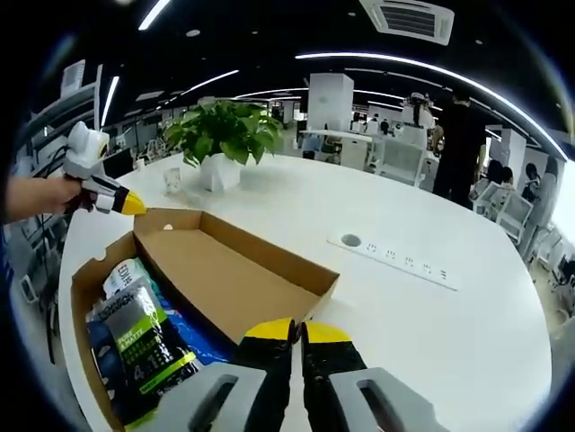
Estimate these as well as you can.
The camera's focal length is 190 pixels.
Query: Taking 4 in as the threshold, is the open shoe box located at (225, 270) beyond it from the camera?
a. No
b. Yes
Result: b. Yes
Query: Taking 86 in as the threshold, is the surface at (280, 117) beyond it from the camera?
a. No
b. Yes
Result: b. Yes
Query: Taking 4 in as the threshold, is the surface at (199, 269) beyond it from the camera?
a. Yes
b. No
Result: a. Yes
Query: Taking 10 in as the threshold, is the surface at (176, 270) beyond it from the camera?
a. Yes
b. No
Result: b. No
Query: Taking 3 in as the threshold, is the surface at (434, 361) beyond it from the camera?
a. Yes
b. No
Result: a. Yes
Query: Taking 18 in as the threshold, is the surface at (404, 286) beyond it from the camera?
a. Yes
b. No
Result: b. No
